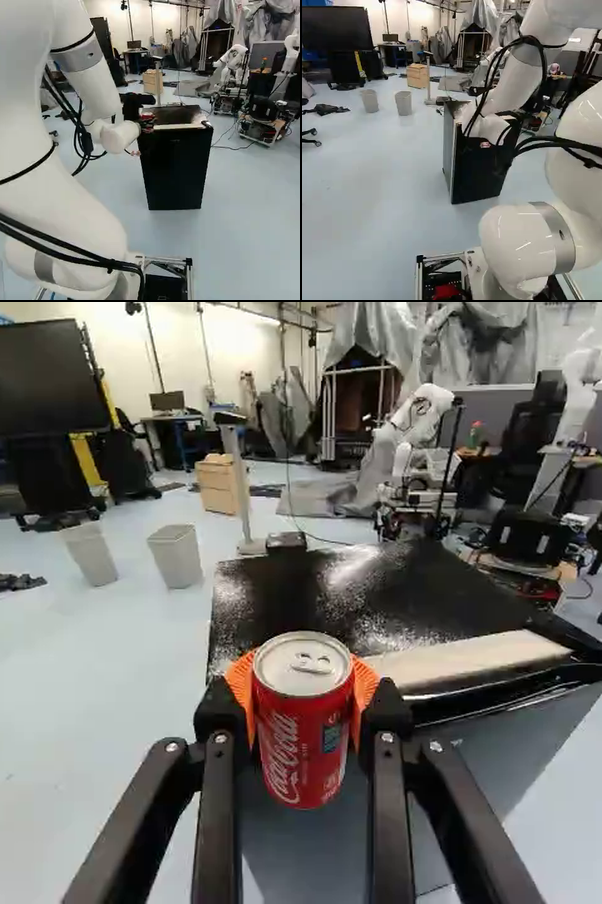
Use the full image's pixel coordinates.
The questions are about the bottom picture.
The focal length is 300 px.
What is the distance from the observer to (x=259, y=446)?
7499mm

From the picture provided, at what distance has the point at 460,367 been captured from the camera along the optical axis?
299.6 centimetres

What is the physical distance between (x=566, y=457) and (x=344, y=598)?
5.497ft

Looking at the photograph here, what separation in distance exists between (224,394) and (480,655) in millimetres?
8601

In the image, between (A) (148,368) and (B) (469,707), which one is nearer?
(B) (469,707)

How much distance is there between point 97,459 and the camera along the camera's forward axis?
4151 millimetres

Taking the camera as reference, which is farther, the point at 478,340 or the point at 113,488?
the point at 113,488

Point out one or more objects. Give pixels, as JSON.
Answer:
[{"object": "red soda can", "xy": [304, 734]}]

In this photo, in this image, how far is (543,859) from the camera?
779 mm

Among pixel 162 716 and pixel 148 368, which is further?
pixel 148 368

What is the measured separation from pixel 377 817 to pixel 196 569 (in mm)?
2243

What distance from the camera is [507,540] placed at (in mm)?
1477

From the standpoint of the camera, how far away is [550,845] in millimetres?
807

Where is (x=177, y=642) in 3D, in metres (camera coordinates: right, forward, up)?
(-0.674, 1.646, -0.219)

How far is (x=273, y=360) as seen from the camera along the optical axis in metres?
7.686

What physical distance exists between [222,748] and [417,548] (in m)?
0.592

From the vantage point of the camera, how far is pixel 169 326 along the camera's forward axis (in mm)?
5735

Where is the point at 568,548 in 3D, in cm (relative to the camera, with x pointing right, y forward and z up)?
(129.7, 142.5, 26.3)
